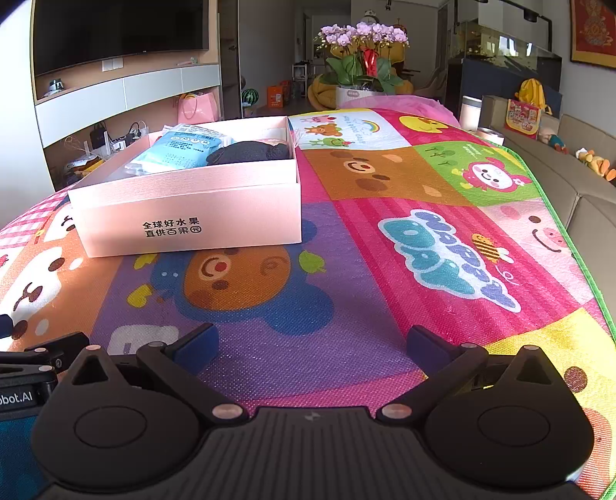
**Question:** Could you figure out which of the point at [200, 99] and the point at [316, 14] is farther away?
**Answer:** the point at [316, 14]

**Question:** Distance from camera: which is greater, the point at [324, 80] or the point at [131, 290]?
**Answer:** the point at [324, 80]

**Question:** Is the point at [260, 19] less than 150 centimetres away from where the picture was taken? Answer yes or no.
**Answer:** no

**Question:** What distance is there between the point at [131, 290] and the point at [200, 99] (cm)? Roughly is fine.
**Answer:** 222 centimetres

**Question:** Nearer to camera: the point at [490, 382], or the point at [121, 102]?
**Answer:** the point at [490, 382]

**Question:** How much distance lies between the point at [490, 382] and the point at [121, 102], point to point (cm)? Roughly is fine.
**Answer:** 172 centimetres

